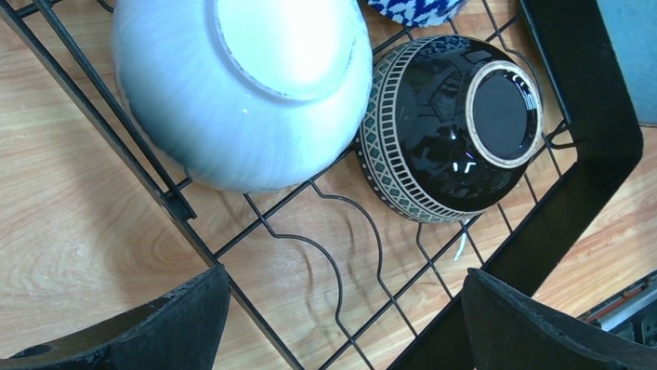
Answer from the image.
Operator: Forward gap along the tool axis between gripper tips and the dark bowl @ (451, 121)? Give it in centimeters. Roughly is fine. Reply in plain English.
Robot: Projected onto the approach axis, the distance from the fingertips to the dark bowl @ (451, 121) comes to 8cm.
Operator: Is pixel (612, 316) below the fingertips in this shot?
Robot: Yes.
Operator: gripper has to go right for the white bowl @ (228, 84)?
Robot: No
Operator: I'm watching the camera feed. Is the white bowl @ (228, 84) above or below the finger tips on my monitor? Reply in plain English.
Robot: The white bowl @ (228, 84) appears above the finger tips in the shot.
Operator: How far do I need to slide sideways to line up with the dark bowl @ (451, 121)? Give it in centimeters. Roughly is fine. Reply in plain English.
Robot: Relative to the jaws, the side-to-side position of the dark bowl @ (451, 121) is 5cm to the right.
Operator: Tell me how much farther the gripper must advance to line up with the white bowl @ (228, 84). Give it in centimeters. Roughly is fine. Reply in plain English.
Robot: Depth-wise, along the approach, the white bowl @ (228, 84) lies in front of the fingers by 5cm.
